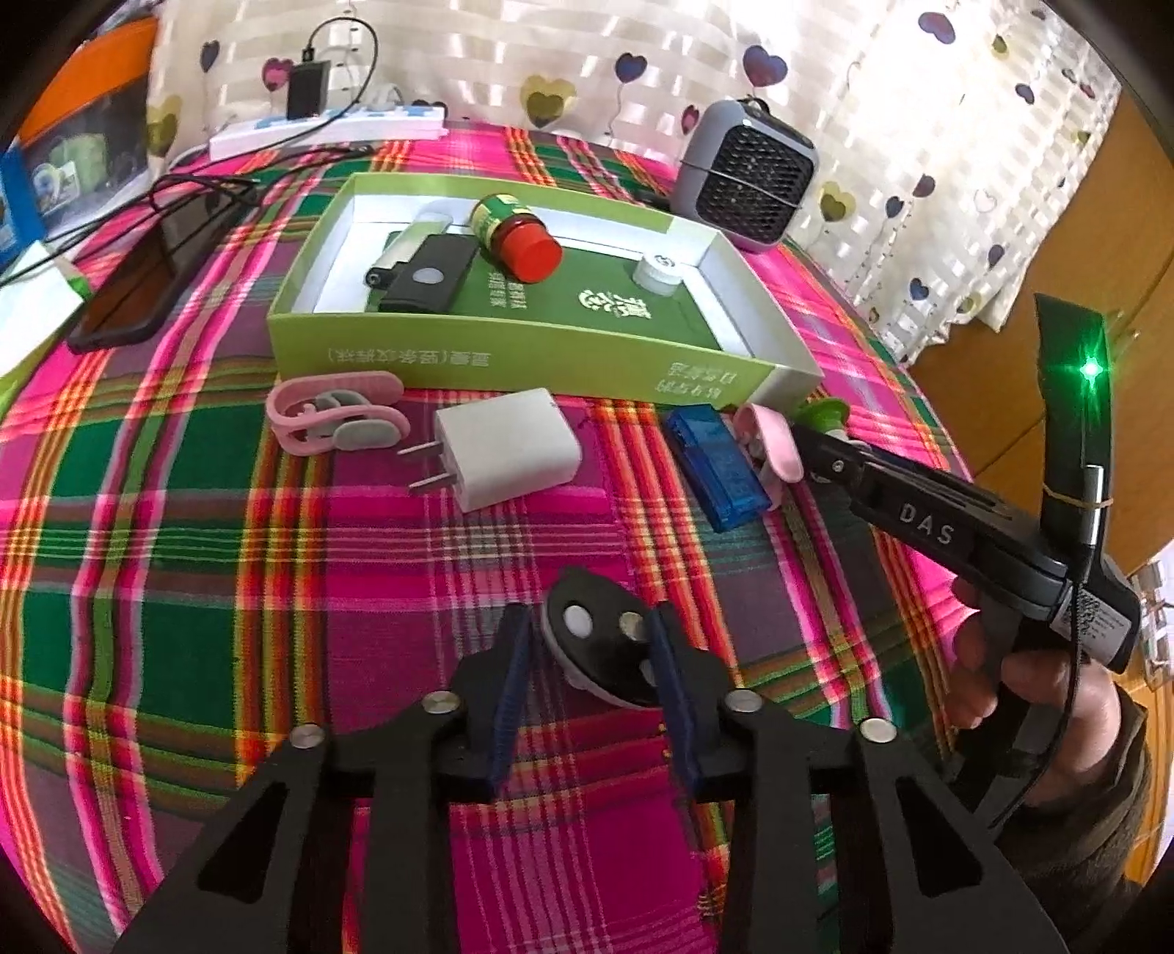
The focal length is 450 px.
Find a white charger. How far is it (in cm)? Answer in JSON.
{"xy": [503, 448], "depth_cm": 13.5}
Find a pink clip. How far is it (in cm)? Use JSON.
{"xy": [760, 428], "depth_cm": 17.7}
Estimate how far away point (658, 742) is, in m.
0.120
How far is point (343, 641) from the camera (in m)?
0.108
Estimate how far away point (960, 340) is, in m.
0.701
